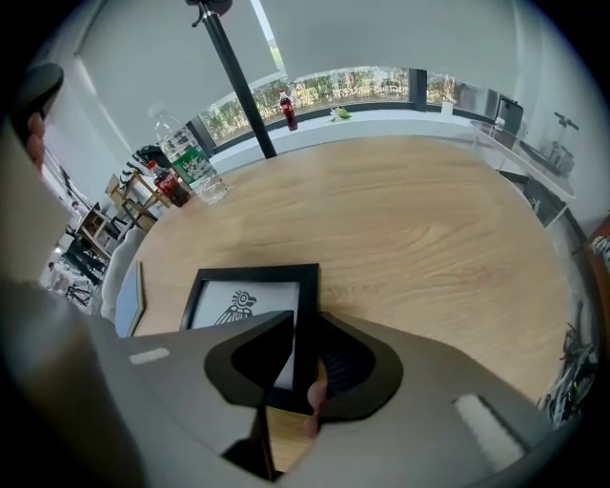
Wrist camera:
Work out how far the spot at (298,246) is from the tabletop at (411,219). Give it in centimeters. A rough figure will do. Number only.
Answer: 13
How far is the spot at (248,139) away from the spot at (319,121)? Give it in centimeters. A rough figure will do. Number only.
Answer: 58
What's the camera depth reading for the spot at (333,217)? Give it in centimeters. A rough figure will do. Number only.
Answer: 16
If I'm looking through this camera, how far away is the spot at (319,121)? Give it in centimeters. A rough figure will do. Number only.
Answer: 73
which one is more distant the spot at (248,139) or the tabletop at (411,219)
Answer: spot at (248,139)
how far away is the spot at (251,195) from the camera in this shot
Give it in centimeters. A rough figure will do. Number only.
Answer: 24
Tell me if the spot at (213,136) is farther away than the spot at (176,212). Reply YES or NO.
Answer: YES
